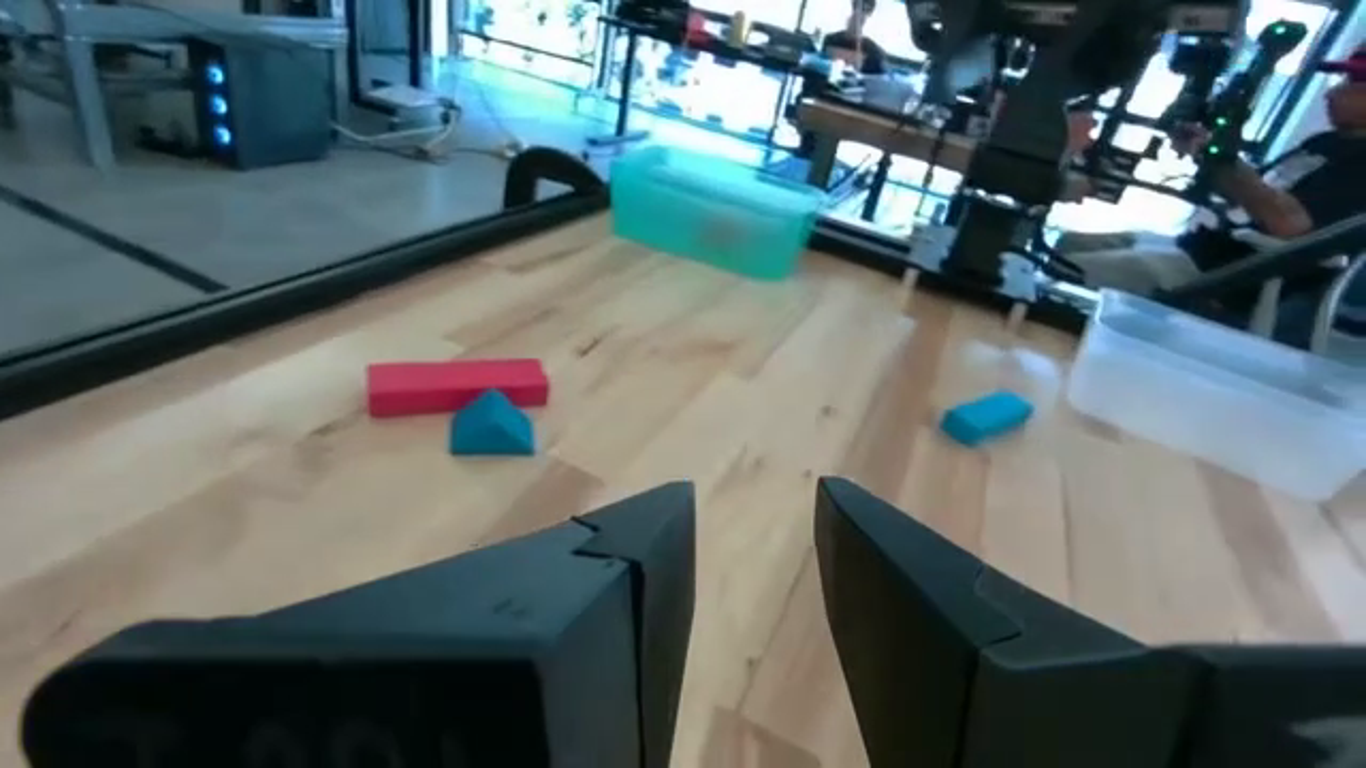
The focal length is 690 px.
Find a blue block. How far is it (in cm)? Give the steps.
Location: (491, 427)
Edges: (453, 423), (530, 423)
Size in the image = 530 - 453 = 77 px
Physical size ≈ 3.7 cm
Distance = focal length · physical size / size in the image = 690 · 3.7 / 77 = 33.2 cm
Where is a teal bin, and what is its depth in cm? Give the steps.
Location: (728, 216)
Edges: (610, 181), (807, 238)
Size in the image = √((807 - 610)² + (238 - 181)²) = 205 px
Physical size ≈ 18.4 cm
Distance = focal length · physical size / size in the image = 690 · 18.4 / 205 = 61.9 cm
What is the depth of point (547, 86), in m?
4.82
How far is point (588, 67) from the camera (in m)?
4.71
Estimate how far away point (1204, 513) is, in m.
0.42
